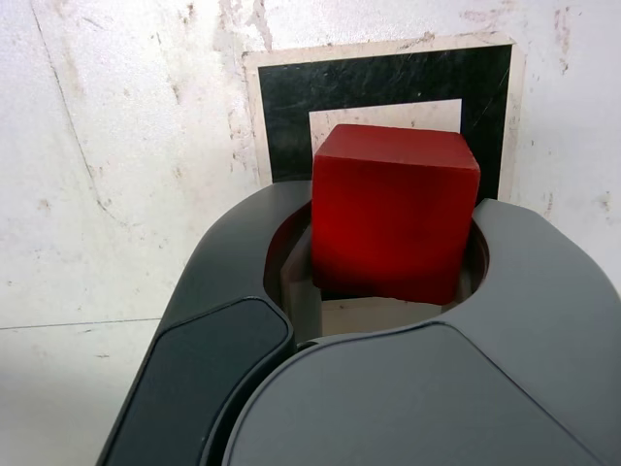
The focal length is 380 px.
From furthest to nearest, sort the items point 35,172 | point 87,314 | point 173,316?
point 87,314
point 35,172
point 173,316

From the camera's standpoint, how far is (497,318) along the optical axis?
66 millimetres

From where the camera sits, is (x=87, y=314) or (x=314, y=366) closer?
(x=314, y=366)

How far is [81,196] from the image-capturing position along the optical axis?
159 mm

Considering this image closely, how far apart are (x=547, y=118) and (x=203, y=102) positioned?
0.129m

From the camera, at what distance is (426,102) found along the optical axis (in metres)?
0.139

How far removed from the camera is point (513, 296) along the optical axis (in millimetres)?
70

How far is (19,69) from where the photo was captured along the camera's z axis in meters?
0.141

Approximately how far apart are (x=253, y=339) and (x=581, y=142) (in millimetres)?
147

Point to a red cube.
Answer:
(392,215)

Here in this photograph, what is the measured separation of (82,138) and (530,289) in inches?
6.31

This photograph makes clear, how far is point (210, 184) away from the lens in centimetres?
15.4

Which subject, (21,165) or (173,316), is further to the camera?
(21,165)

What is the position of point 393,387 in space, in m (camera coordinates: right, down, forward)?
(0.013, 0.023, 0.056)

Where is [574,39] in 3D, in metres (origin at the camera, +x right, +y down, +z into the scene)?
(0.093, -0.067, 0.130)

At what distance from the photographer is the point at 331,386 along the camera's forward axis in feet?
0.188

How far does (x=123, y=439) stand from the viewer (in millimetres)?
56

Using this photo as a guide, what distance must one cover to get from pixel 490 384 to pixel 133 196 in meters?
0.148
